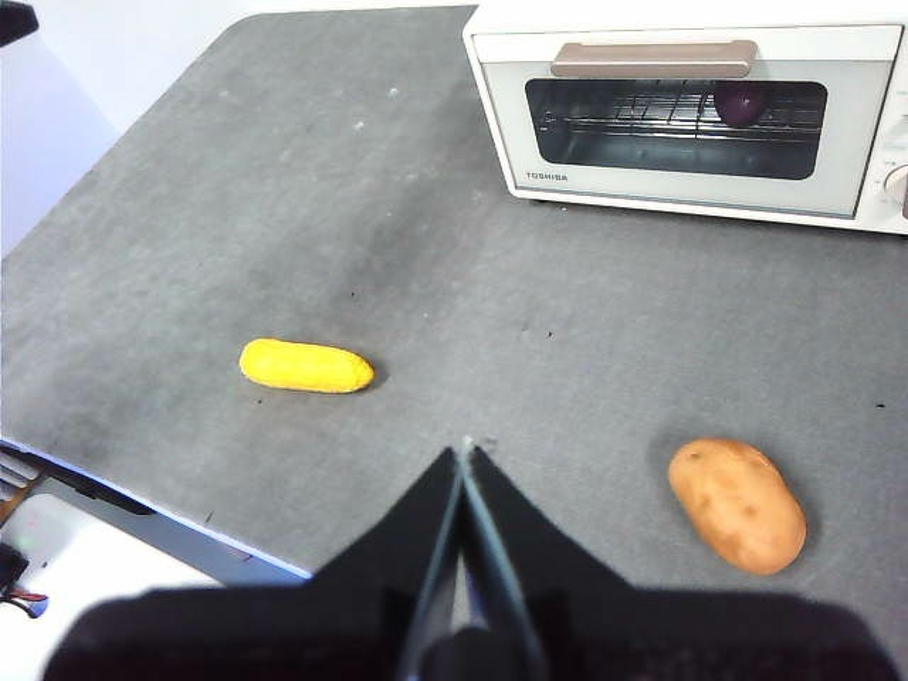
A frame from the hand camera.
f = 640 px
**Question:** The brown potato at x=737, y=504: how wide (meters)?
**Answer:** 0.062 meters

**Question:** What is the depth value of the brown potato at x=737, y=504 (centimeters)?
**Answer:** 38.2 centimeters

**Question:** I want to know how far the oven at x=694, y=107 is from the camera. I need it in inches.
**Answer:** 18.9 inches

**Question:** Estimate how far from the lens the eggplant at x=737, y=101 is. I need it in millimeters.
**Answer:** 462 millimeters

